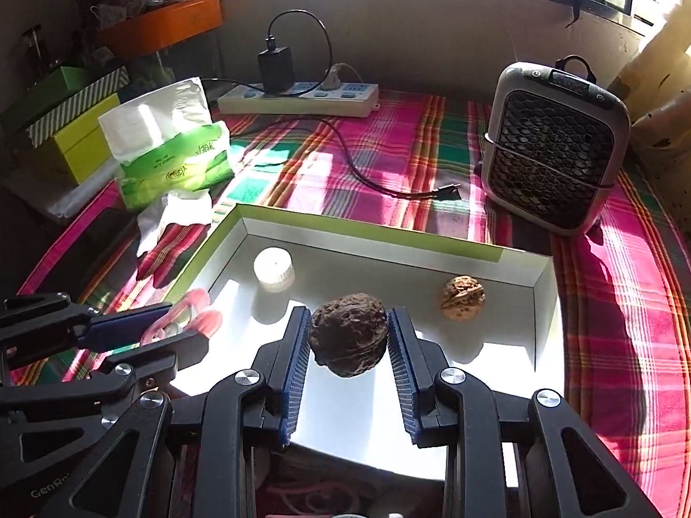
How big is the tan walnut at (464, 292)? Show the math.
Physical size ~ 2.9 cm
Opposite edges: (458, 321), (468, 275)
Size in pixels = sqrt((468 - 458)**2 + (321 - 275)**2) = 47 px
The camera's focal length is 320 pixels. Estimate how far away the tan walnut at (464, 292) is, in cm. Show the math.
Distance from the camera = focal length * physical size / size in pixels = 320 * 2.9 / 47 = 19.7 cm
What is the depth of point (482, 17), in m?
0.401
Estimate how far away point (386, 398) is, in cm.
16.7
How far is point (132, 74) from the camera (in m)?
0.448
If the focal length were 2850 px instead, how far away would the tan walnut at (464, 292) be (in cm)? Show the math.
Distance from the camera = focal length * physical size / size in pixels = 2850 * 2.9 / 47 = 175.9 cm
